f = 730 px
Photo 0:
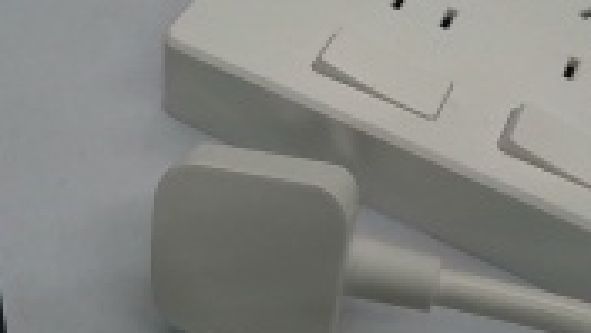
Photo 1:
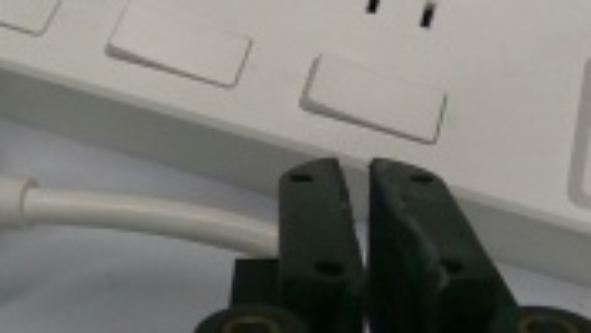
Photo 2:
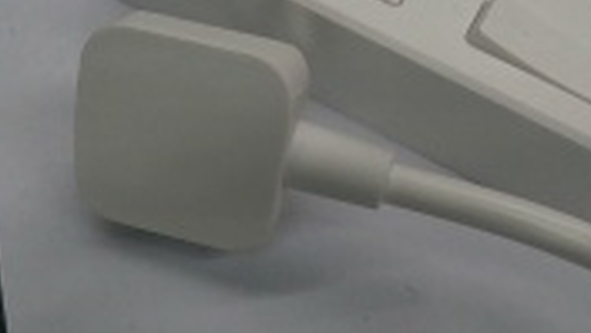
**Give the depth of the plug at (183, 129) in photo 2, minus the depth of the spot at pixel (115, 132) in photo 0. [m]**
-0.060 metres

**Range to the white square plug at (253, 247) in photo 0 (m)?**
about 0.134 metres

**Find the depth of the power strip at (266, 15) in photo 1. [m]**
about 0.169 metres

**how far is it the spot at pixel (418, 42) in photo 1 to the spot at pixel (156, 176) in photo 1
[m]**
about 0.069 metres

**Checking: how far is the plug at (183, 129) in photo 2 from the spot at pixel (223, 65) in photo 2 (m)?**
about 0.013 metres

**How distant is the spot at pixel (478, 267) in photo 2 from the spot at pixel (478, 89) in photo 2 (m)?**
about 0.036 metres

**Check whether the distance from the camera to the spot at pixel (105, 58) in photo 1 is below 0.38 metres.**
yep

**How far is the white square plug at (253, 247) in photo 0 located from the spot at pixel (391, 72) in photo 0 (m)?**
about 0.057 metres

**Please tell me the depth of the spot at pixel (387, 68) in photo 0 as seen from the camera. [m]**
about 0.168 metres

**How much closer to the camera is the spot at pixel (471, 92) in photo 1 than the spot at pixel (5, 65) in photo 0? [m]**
0.033 metres

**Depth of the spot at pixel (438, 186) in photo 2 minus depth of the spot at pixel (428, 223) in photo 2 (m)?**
about -0.029 metres

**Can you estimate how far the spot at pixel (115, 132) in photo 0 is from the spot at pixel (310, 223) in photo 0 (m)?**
about 0.073 metres

